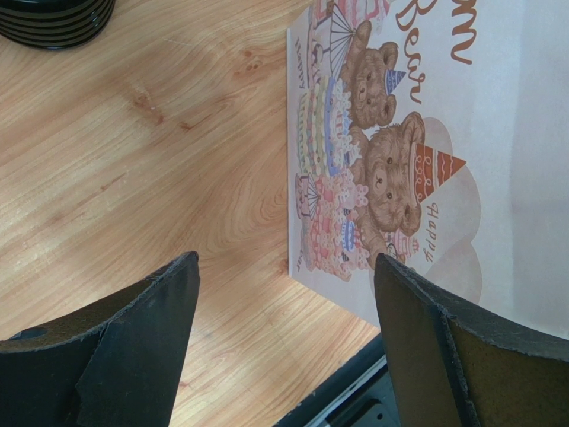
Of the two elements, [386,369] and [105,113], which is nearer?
[105,113]

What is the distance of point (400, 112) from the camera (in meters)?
0.177

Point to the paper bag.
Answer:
(544, 160)

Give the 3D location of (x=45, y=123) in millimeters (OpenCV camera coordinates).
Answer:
(-168, -63, 270)

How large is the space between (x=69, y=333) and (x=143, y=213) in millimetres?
234

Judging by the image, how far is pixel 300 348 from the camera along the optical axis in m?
0.347

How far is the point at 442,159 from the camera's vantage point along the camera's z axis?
15.3cm

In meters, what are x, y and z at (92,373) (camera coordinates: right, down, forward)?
(-0.034, 0.029, 0.068)

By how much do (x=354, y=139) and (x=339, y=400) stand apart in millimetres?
269

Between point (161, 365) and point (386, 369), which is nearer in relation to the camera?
point (161, 365)

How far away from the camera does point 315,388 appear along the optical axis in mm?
355

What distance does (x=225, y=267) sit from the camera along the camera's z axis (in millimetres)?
319

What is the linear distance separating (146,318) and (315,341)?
280 mm

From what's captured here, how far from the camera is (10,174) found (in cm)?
26.5

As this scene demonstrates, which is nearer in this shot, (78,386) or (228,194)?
(78,386)

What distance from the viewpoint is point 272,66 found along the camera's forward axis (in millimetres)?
321

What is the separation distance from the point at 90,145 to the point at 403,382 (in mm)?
263

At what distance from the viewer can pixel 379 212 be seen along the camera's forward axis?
197 millimetres
